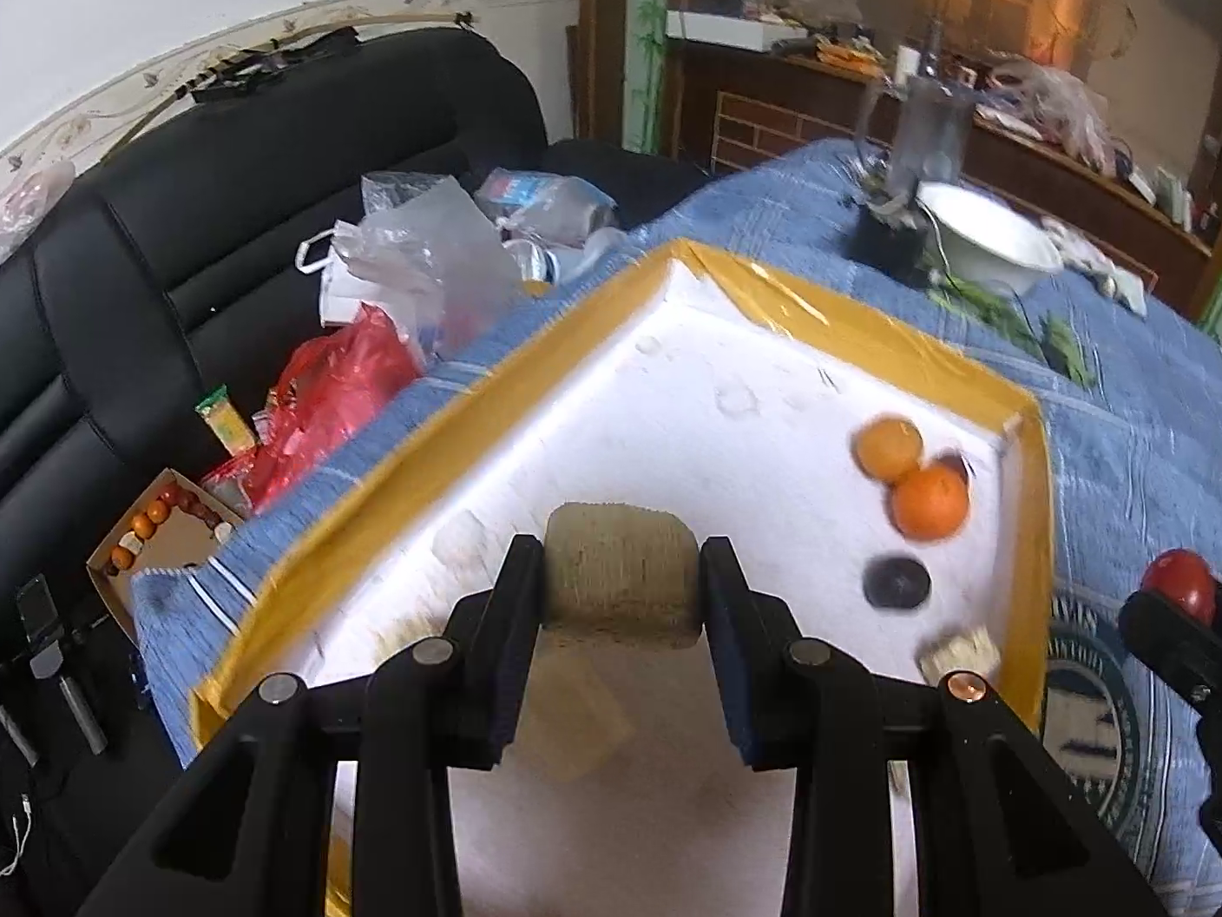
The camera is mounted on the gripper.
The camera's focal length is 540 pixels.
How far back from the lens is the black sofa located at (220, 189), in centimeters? I'd say 57.9 cm.
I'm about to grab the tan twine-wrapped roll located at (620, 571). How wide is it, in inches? Just about 1.2 in.
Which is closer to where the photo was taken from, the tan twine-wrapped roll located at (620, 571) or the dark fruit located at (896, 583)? The tan twine-wrapped roll, by the look of it.
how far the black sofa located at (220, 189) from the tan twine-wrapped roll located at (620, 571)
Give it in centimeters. approx 84.3 cm
